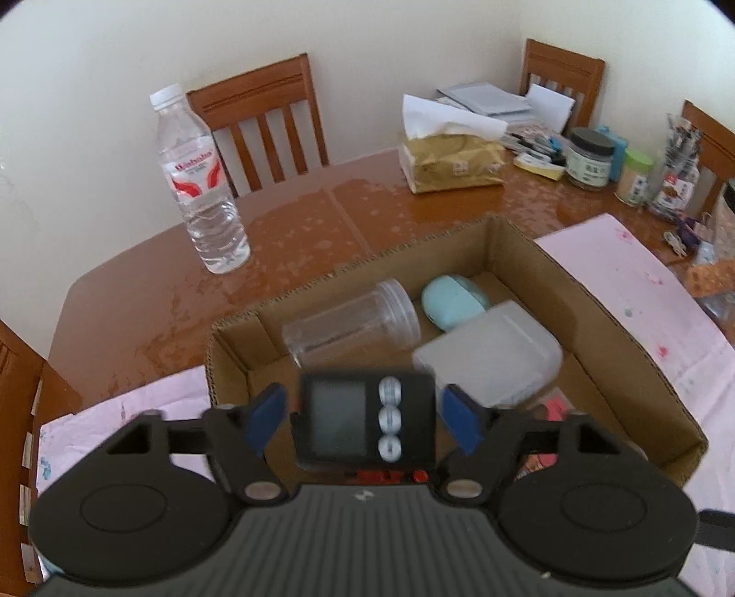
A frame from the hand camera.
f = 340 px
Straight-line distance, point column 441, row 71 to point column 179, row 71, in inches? Approximately 36.2 in.
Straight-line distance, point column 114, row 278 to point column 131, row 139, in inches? Approximately 28.6 in.
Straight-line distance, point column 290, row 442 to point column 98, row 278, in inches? Approximately 17.7 in.
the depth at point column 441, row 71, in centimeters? The depth is 104.3 cm.
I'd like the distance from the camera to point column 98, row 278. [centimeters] Looks like 42.8 cm.
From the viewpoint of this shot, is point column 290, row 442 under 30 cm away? Yep.
